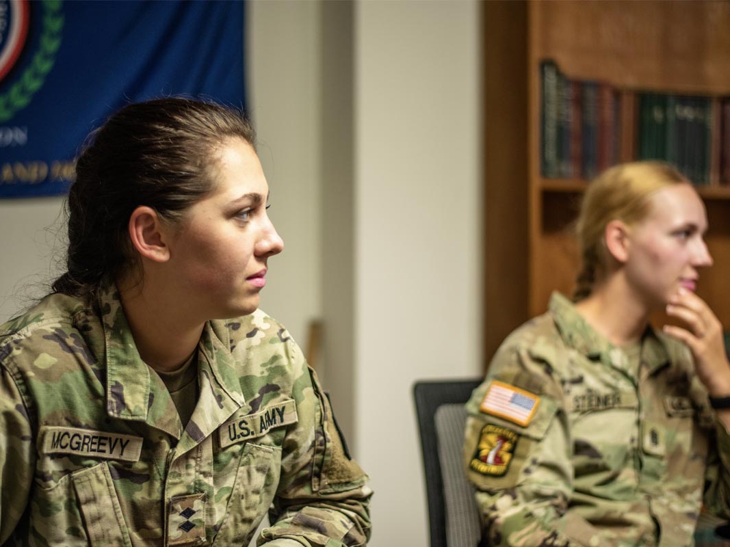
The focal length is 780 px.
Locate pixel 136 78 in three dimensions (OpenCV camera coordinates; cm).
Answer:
(-71, -61, 242)

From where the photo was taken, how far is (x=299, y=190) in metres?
2.77

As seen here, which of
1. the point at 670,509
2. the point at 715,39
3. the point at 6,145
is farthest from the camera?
the point at 715,39

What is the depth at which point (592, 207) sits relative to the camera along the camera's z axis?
190 centimetres

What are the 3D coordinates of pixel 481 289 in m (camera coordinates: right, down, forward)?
(0.40, 0.05, 2.68)

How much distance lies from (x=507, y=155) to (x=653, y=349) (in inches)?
36.5

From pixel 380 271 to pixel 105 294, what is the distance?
1.42 m

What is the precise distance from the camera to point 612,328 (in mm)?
1821

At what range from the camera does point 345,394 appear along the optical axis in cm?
262

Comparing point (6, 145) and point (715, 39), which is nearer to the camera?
point (6, 145)

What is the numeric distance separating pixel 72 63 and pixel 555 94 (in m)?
1.49

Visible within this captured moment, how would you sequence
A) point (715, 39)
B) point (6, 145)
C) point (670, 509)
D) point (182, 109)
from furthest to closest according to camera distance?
point (715, 39) → point (6, 145) → point (670, 509) → point (182, 109)

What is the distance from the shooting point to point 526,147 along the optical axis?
2.44 m

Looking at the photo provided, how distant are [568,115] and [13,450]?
1.96 metres

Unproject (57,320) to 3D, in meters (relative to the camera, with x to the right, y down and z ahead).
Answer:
(-0.46, 0.07, 1.18)

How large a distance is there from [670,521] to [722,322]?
1.44m

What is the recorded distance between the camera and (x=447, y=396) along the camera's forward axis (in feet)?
5.79

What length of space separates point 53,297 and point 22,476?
28 cm

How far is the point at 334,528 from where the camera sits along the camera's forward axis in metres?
1.27

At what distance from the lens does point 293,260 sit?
2771 mm

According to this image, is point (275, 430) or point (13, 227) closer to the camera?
point (275, 430)

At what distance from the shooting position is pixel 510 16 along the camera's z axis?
8.33 ft

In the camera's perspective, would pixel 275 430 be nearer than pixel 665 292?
Yes
